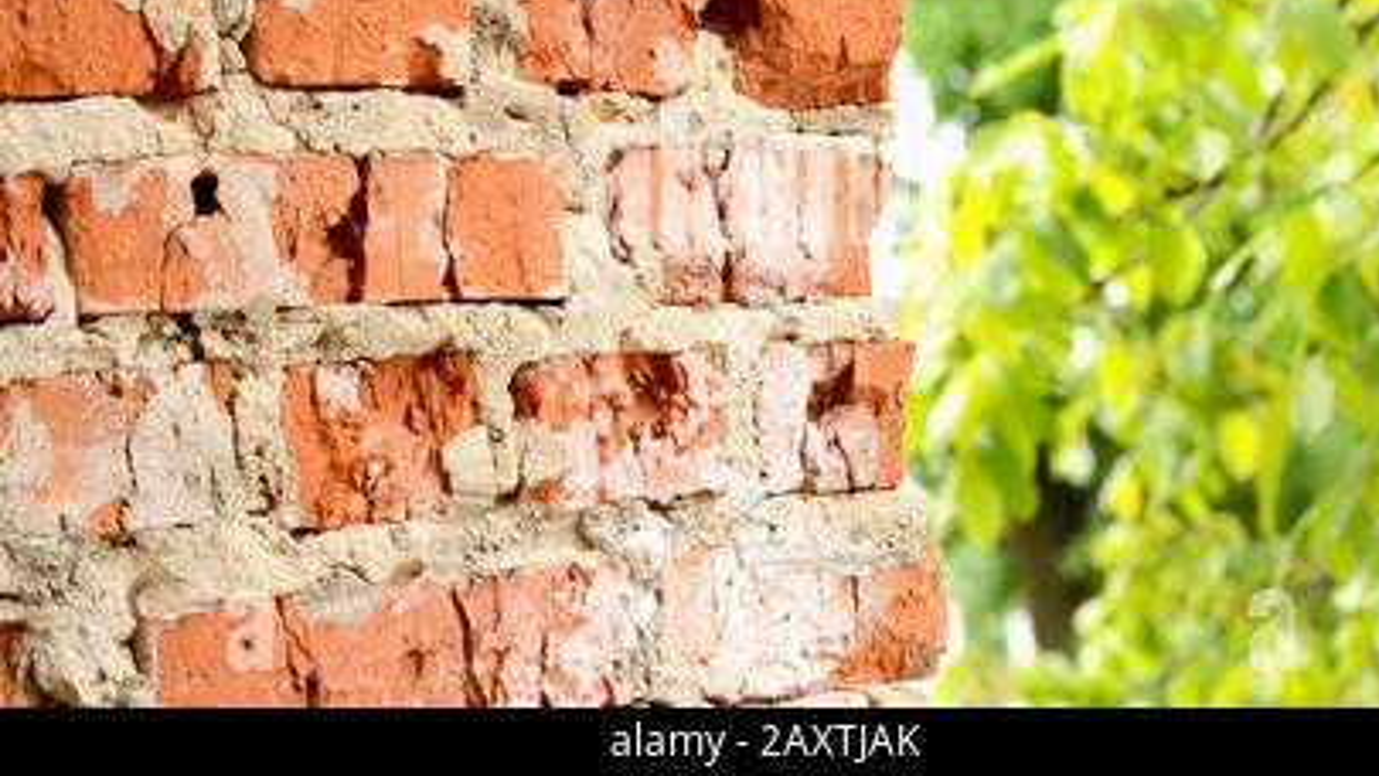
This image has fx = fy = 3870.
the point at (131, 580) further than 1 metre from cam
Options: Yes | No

Yes

